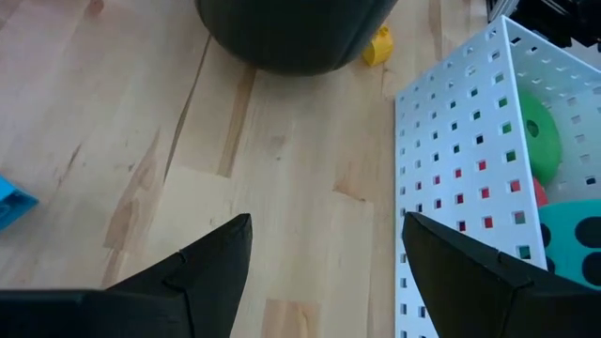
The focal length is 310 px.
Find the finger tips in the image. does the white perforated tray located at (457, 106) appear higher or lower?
higher

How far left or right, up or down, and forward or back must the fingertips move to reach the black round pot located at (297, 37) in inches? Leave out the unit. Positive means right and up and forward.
[-0.6, 2.8, 4.3]

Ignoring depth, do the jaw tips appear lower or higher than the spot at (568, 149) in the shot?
lower

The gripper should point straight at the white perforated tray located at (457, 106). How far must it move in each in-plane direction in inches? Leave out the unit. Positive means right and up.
[4.5, 0.9]

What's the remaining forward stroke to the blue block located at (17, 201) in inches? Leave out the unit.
2.0

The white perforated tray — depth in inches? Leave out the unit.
9.5

